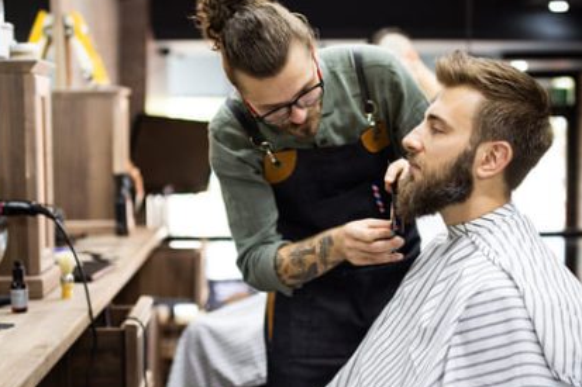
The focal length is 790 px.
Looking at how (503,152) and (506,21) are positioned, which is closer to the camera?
(503,152)

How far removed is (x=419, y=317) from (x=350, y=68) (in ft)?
2.00

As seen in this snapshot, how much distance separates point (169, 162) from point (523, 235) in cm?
313

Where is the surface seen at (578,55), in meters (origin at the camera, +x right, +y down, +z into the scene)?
(2.33, -1.12, 6.48)

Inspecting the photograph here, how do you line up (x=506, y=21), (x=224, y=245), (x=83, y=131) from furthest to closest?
(x=506, y=21)
(x=224, y=245)
(x=83, y=131)

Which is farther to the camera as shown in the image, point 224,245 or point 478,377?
point 224,245

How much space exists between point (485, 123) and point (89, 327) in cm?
101

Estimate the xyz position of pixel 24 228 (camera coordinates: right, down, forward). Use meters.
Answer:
(-0.65, 0.09, 1.90)

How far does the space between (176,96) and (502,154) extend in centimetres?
641

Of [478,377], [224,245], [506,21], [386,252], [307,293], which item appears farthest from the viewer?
[506,21]

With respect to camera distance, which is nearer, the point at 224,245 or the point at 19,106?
the point at 19,106

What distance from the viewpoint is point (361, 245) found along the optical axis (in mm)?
1652

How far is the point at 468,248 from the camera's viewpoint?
1570 millimetres

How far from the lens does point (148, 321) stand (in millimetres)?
2084

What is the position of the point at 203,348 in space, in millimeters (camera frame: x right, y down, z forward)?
(-307, 542, 2758)

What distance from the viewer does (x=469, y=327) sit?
139cm

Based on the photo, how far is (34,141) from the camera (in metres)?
1.88

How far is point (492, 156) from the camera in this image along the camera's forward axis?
156 cm

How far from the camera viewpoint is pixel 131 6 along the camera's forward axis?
5183 millimetres

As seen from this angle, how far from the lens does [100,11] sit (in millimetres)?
4414

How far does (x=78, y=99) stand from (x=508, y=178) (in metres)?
2.15

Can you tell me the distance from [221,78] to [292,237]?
588 centimetres

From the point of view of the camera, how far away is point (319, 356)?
76.7 inches
